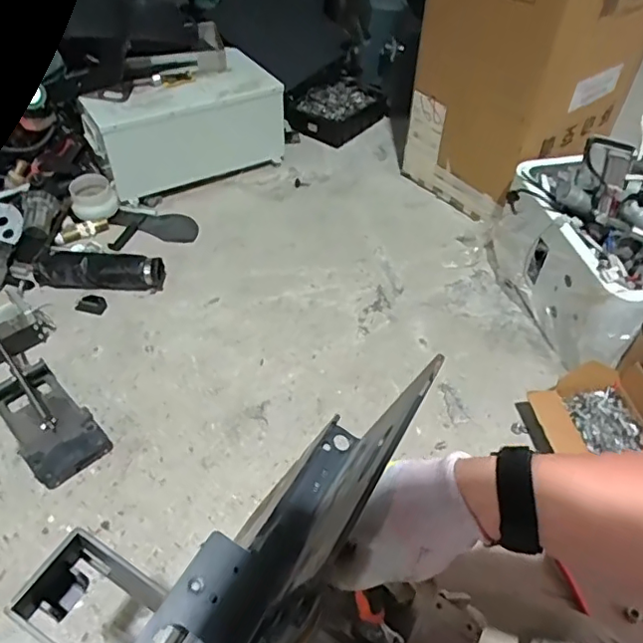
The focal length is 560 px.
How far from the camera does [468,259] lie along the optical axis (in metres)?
1.165

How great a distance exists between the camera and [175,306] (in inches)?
42.50

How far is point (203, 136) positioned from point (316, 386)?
0.611 meters

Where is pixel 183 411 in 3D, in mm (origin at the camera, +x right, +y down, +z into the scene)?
(-229, 149, 929)

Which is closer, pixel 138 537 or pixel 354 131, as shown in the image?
pixel 138 537

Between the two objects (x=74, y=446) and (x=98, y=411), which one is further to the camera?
(x=98, y=411)

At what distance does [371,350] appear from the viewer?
1014mm

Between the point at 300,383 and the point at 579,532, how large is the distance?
66.9 centimetres

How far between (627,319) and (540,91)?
0.440 meters

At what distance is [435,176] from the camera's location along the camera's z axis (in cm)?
126.1

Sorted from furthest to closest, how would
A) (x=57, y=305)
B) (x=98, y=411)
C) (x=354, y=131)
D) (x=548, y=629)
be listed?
1. (x=354, y=131)
2. (x=57, y=305)
3. (x=98, y=411)
4. (x=548, y=629)

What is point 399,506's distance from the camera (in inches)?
14.50

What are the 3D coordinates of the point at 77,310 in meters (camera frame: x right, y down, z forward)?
(-0.465, -0.022, 1.066)

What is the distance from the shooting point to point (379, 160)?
4.492ft

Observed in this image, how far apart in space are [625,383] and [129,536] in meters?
0.803

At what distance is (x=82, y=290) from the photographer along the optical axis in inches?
42.99

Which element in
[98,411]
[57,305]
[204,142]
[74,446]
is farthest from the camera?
[204,142]

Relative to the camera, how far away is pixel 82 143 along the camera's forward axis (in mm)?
1270

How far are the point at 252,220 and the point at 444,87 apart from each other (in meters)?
0.478

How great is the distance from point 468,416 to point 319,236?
477mm

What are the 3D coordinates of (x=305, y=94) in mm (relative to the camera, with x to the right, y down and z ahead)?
(-40, -559, 1379)

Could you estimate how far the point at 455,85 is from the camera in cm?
109.2

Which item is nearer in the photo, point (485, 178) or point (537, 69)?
point (537, 69)
